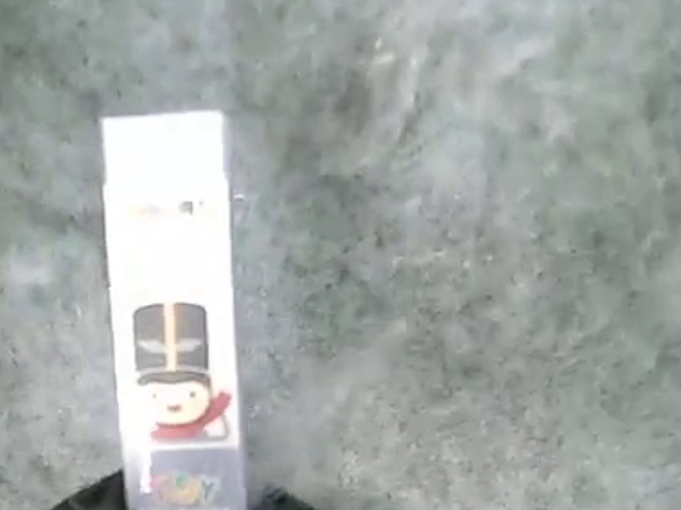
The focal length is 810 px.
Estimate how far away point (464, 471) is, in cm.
17.9
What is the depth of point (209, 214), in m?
0.115
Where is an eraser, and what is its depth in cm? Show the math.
Pixel: (166, 184)
Endpoints: (116, 355), (235, 348)
Apparent size = sqrt((235 - 116)**2 + (355 - 348)**2) = 119 px
Actual size ~ 1.8 cm
Depth = focal length * actual size / apparent size = 810 * 1.8 / 119 = 12.3 cm
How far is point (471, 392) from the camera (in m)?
0.171
